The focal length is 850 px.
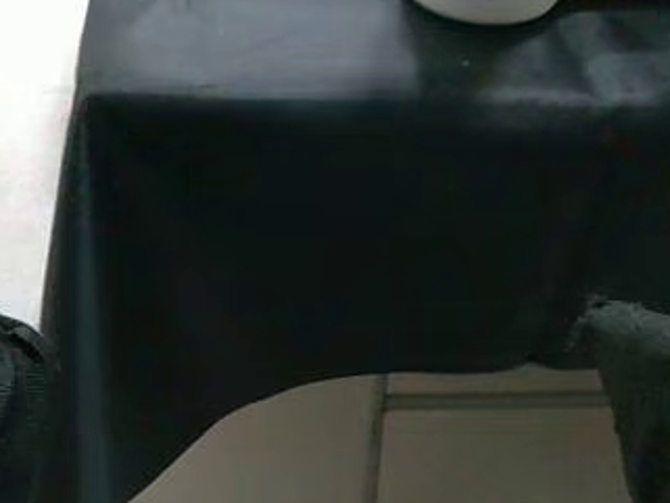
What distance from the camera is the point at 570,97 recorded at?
0.261 meters

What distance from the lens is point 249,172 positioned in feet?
0.831

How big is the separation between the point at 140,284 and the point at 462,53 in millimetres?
125

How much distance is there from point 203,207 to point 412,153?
0.065 metres

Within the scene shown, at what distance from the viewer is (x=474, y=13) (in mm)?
282

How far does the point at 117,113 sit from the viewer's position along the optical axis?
0.242 m

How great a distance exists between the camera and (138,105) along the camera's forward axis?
242 millimetres

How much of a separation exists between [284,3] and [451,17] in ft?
0.183

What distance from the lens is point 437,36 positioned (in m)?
0.278

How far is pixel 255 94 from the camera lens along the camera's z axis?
9.81 inches

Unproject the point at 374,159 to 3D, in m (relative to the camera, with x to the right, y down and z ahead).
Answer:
(0.011, -0.027, 0.255)

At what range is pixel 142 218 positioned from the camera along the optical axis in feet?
0.842

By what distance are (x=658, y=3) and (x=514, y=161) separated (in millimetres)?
93

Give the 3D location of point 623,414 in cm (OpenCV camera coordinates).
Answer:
(3.2, 1.8, 9.7)

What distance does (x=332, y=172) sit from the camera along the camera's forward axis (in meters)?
0.256

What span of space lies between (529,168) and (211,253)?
0.328 ft

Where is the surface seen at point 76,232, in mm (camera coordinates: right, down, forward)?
(-78, -6, 250)
